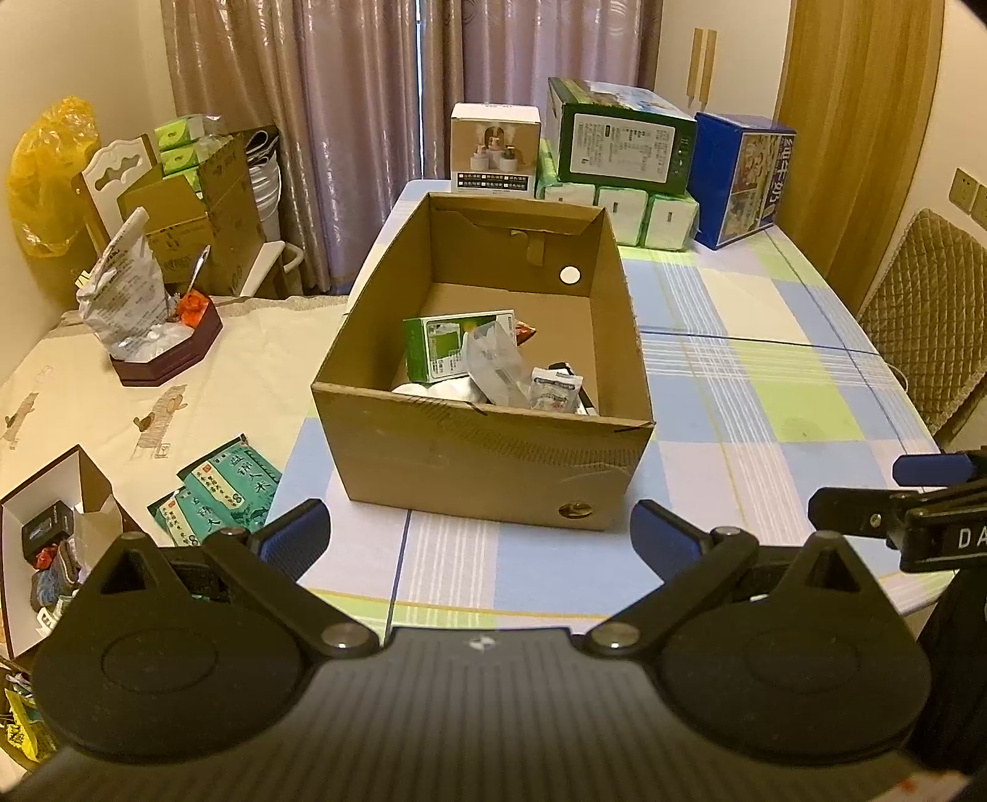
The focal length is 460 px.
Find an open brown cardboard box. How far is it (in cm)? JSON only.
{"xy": [488, 469], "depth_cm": 30.8}
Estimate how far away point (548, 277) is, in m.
0.568
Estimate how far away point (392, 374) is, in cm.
46.0
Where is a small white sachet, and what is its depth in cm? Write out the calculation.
Pixel: (556, 390)
Edge pixels: (530, 387), (578, 394)
Size in pixels = √((578 − 530)² + (394 − 387)²) = 49 px
Real size ≈ 4.1 cm
Depth = focal length × real size ÷ size in pixels = 460 × 4.1 ÷ 49 = 38.5 cm
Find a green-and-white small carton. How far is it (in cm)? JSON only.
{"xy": [454, 346], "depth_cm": 40.9}
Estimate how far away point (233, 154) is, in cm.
109.0
